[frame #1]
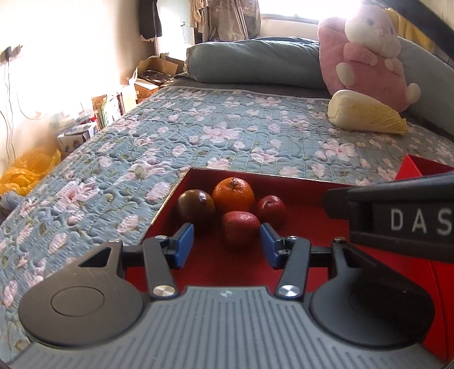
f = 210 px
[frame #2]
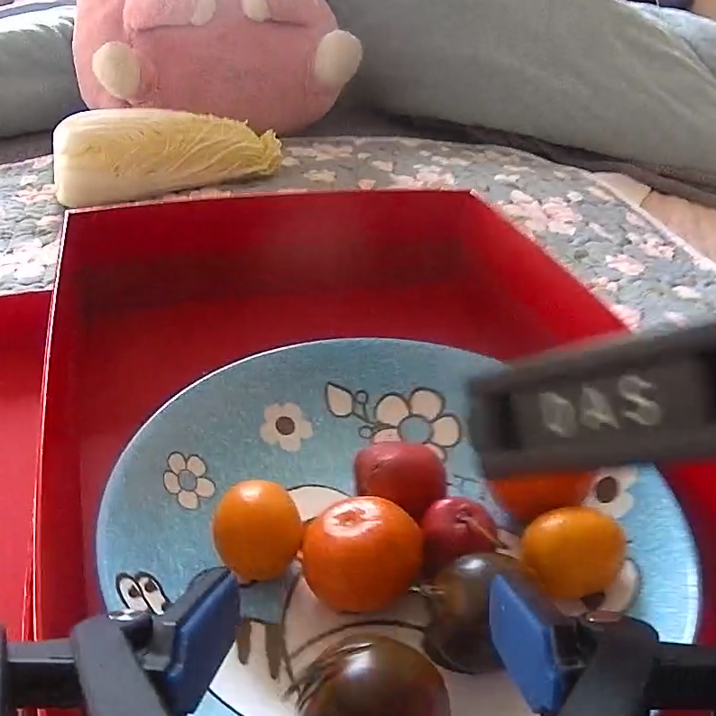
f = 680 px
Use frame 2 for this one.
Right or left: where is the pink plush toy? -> left
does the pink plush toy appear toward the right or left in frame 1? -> right
